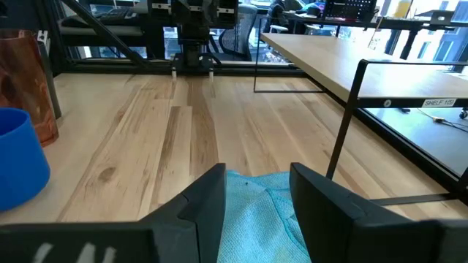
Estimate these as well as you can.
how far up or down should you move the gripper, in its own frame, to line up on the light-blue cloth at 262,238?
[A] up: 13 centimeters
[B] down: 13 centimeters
[B] down: 13 centimeters
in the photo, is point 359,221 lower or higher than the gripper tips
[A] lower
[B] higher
[A] lower
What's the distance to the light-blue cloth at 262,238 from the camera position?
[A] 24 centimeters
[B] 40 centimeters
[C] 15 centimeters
[A] 24 centimeters
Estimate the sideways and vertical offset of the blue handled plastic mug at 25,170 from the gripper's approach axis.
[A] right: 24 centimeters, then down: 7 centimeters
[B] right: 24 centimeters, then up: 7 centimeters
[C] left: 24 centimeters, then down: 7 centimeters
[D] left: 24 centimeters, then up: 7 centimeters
[C] left: 24 centimeters, then down: 7 centimeters
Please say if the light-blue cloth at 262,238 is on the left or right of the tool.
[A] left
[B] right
[B] right
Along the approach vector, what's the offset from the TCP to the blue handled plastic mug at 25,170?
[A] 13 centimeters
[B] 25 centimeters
[A] 13 centimeters
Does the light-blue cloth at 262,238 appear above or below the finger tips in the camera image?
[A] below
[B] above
[A] below
